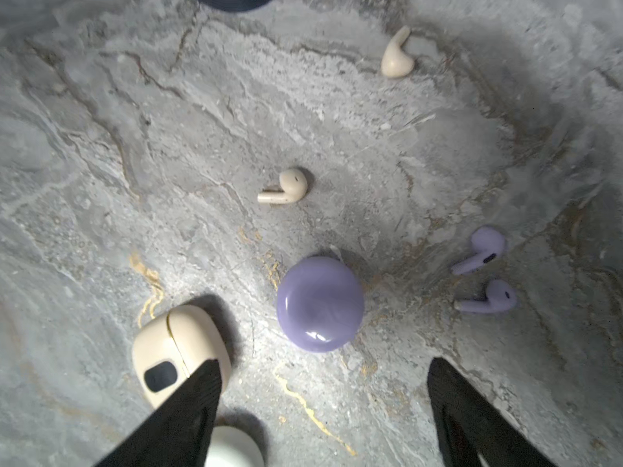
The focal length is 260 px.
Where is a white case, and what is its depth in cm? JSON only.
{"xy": [234, 446], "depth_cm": 14.7}
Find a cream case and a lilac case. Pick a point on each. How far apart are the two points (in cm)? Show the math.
Cream case: pixel (172, 346), depth ≈ 13.9 cm
Lilac case: pixel (320, 304), depth ≈ 14.7 cm
Difference across the image ≈ 8.0 cm
Depth difference = 14.7 - 13.9 = 0.8 cm
Distance = sqrt(difference across the image^2 + depth difference^2) = sqrt(8.0^2 + 0.8^2) = 8.0 cm
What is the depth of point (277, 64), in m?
0.163
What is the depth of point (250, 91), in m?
0.163
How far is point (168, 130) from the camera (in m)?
0.163
